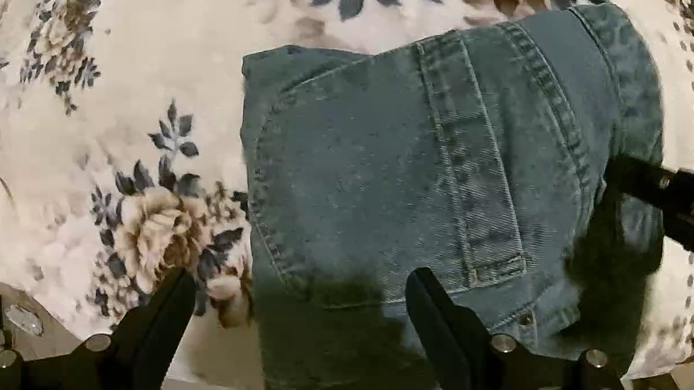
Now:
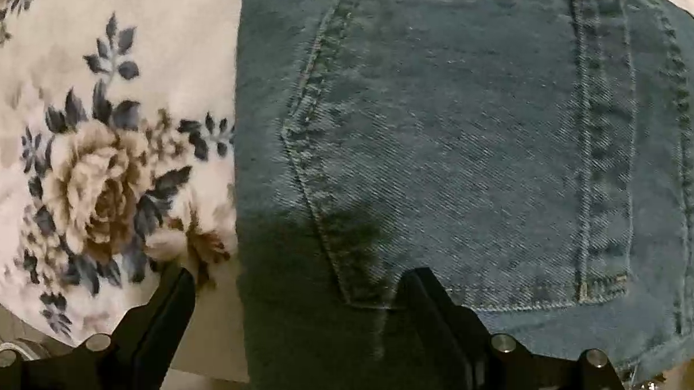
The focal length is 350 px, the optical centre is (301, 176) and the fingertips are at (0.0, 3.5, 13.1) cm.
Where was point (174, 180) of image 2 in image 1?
[229, 238]
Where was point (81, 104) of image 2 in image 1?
[148, 173]
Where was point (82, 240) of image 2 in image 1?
[152, 282]
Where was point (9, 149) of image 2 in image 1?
[78, 203]
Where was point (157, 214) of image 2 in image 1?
[216, 263]
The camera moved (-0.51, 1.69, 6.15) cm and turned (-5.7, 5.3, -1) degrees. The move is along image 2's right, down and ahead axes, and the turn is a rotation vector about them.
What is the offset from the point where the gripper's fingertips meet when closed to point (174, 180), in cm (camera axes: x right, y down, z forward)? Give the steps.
Match in image 1: (229, 238)
Lens distortion: too large to triangulate
Depth: about 19.1 cm
Right of the camera: about -7.2 cm
Down from the camera: about 0.3 cm
From the fingertips = (right, down, depth) - fingertips = (-7.2, 0.3, 19.1) - (0.0, 3.5, 13.1) = (-7.2, -3.2, 6.0) cm
Would closing now pinch that exact spot? no
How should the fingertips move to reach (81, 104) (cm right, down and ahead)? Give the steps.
Match in image 1: (148, 173)
Lens distortion: too large to triangulate
Depth: about 19.8 cm
Right of the camera: about -14.8 cm
Down from the camera: about -4.9 cm
From the fingertips = (right, down, depth) - fingertips = (-14.8, -4.9, 19.8) - (0.0, 3.5, 13.1) = (-14.8, -8.4, 6.7) cm
Would closing now pinch that exact spot? no
